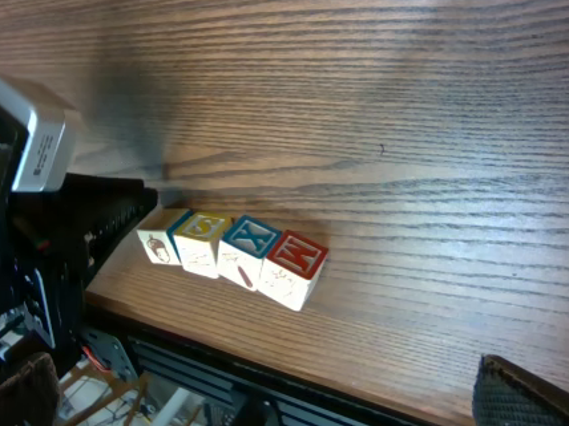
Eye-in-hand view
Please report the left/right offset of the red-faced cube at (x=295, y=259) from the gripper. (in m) 0.02 to the right
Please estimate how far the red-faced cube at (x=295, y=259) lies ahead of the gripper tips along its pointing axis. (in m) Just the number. 0.15
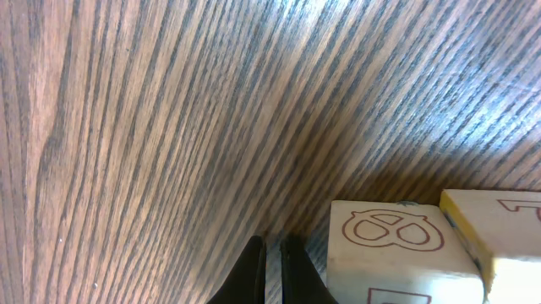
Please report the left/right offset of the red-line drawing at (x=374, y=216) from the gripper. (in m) 0.03 to the right
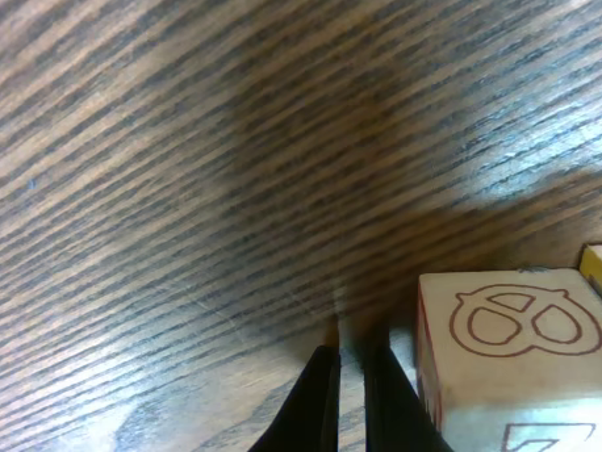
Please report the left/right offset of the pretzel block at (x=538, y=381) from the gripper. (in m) 0.03 to the right
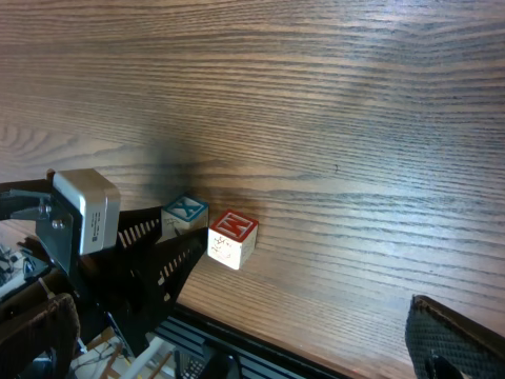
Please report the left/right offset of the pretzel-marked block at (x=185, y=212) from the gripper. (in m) 0.05 to the left
